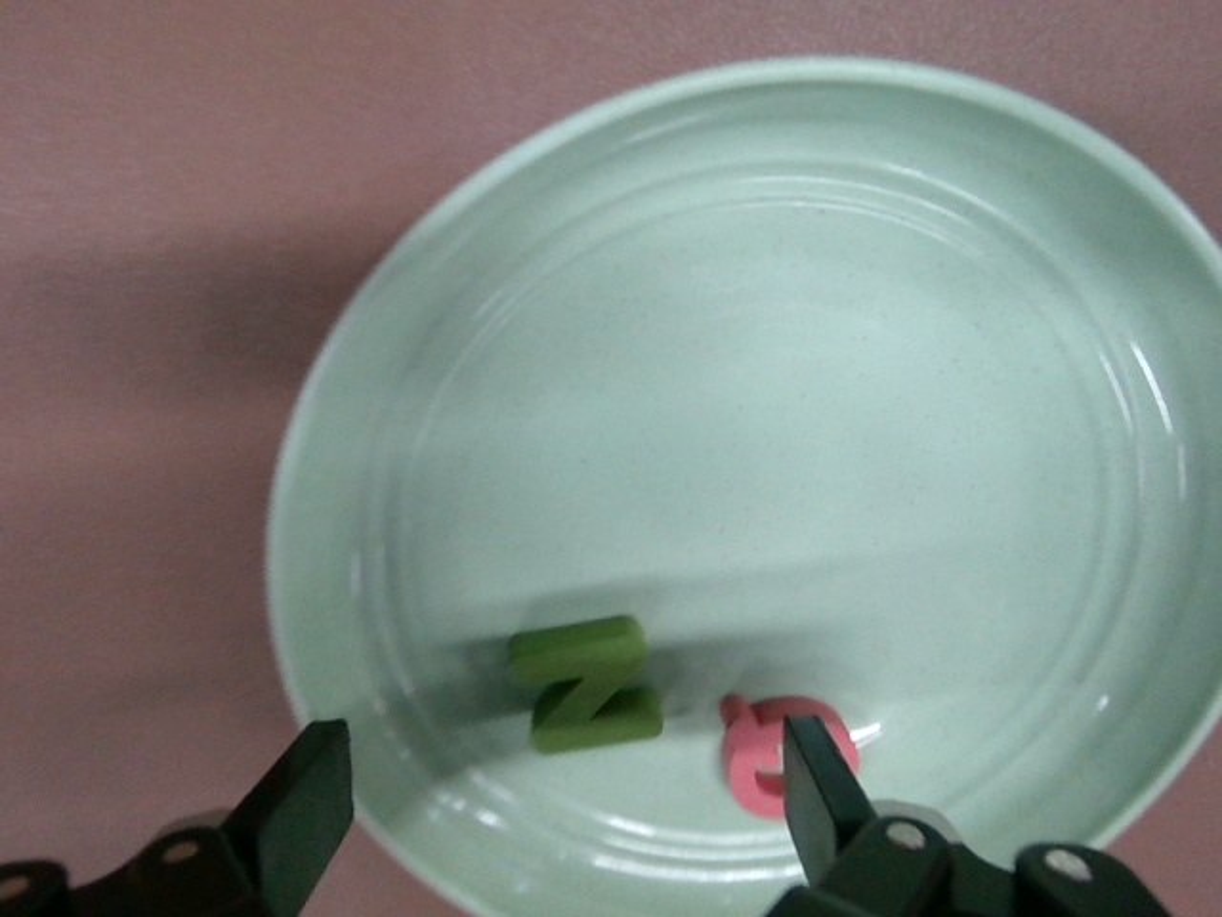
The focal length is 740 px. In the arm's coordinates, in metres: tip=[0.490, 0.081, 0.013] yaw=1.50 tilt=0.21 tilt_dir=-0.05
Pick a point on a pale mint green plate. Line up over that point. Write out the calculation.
Pale mint green plate: at (812, 367)
Where the gripper would land: (567, 718)
Offset right in the picture ~ 0.053 m
Offset up in the picture ~ 0.079 m
Picture right, in the arm's axes = (cos(yaw), sin(yaw)) = (cos(1.50), sin(1.50)) = (0.071, 0.997)
Picture up, in the arm's axes = (-sin(yaw), cos(yaw)) = (-0.997, 0.071)
Move = offset right * picture right + offset up * picture up = 0.053 * (0.071, 0.997) + 0.079 * (-0.997, 0.071) = (-0.075, 0.058) m
Target = tip + move = (0.490, 0.081) + (-0.075, 0.058) = (0.415, 0.139) m
Length of the move = sqrt((-0.075)**2 + 0.058**2) = 0.095 m
Already lined up (within 0.02 m)? 0.095 >= 0.02, so no
